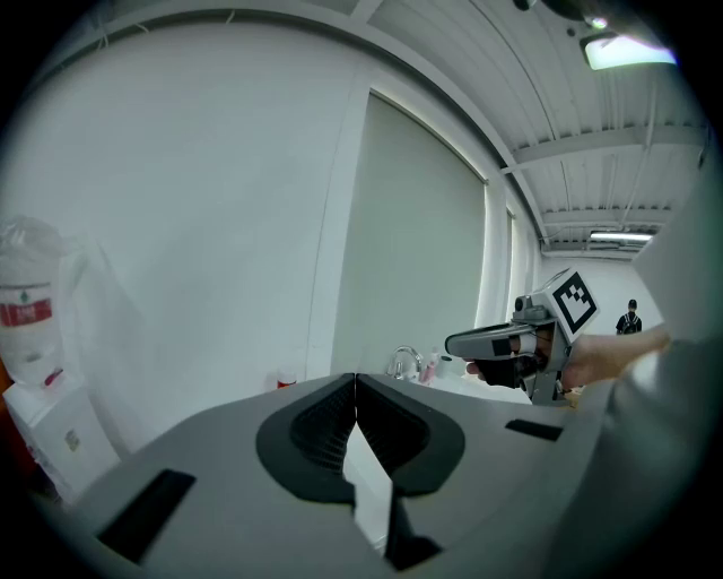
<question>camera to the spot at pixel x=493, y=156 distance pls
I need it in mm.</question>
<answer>It's about 1293 millimeters away.</answer>
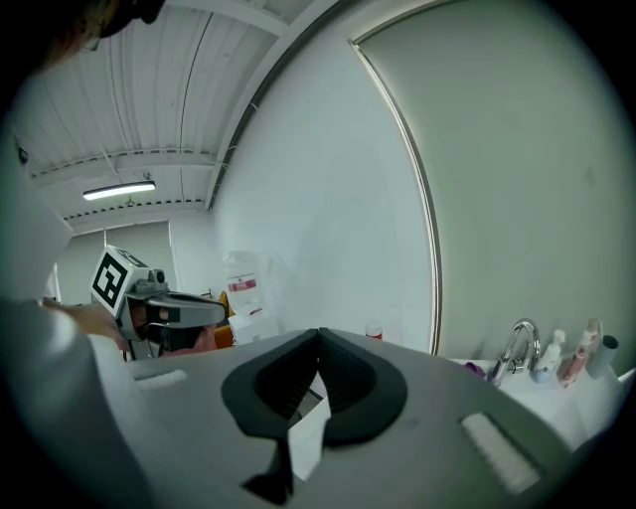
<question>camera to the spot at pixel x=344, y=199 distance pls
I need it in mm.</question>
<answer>It's about 598 millimeters away.</answer>
